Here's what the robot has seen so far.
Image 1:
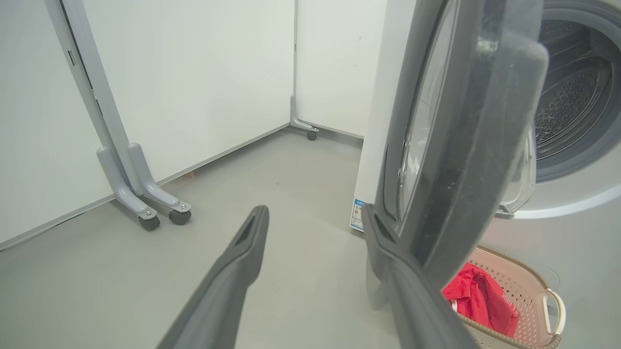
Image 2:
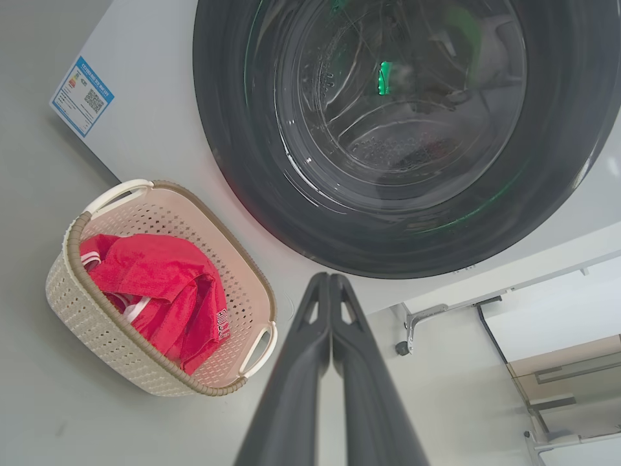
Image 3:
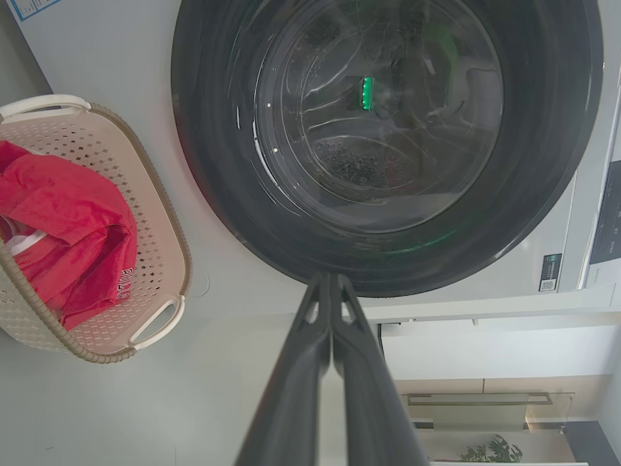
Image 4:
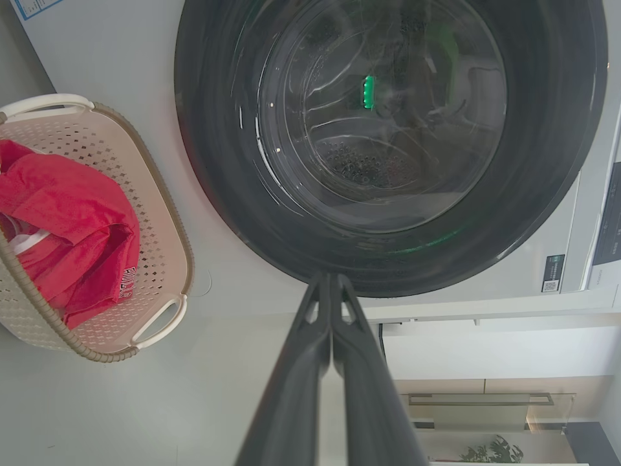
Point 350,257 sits 44.9 cm from the camera.
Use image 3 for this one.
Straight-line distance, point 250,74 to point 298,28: 7.8 cm.
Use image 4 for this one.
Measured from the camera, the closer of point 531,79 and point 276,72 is point 531,79.
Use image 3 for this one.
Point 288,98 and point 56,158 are 28.1 cm apart.
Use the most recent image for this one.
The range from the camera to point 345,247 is 45.3 cm.
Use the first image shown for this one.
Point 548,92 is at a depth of 41.4 cm.
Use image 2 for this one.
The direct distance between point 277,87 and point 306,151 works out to 8.8 cm.
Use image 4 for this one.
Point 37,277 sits 31.9 cm from the camera.
